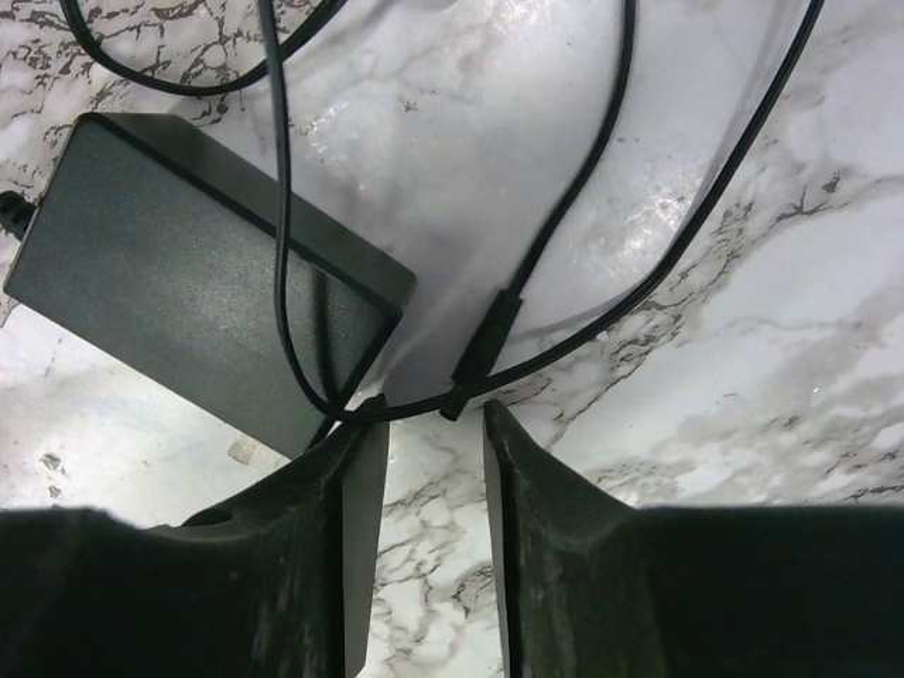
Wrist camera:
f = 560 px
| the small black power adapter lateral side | left |
